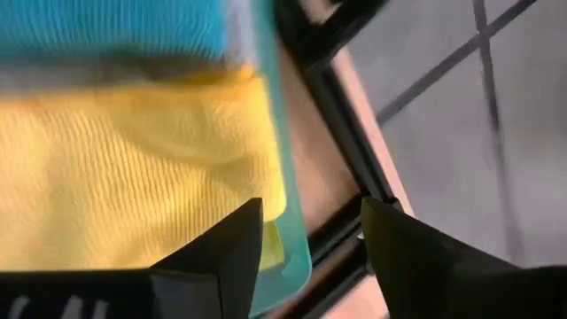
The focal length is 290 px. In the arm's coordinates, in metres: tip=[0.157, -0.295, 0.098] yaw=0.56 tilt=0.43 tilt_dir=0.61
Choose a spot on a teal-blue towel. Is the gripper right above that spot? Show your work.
Teal-blue towel: pixel (56, 19)
Where the gripper would land: (270, 169)
Error right in the image ≈ -0.075 m
Error up in the image ≈ 0.066 m
Image right, in the arm's axes = (cos(yaw), sin(yaw)) = (cos(0.56), sin(0.56)) = (0.847, 0.531)
Image up, in the arm's axes = (-sin(yaw), cos(yaw)) = (-0.531, 0.847)
Move = error right · image right + error up · image up = -0.075 · (0.847, 0.531) + 0.066 · (-0.531, 0.847) = (-0.099, 0.016) m
New position = tip + move = (0.157, -0.295) + (-0.099, 0.016) = (0.058, -0.279) m
Distance to move = √((-0.099)² + 0.016²) = 0.100 m
Lined up (within 0.02 m)? 0.100 ≥ 0.02, so no
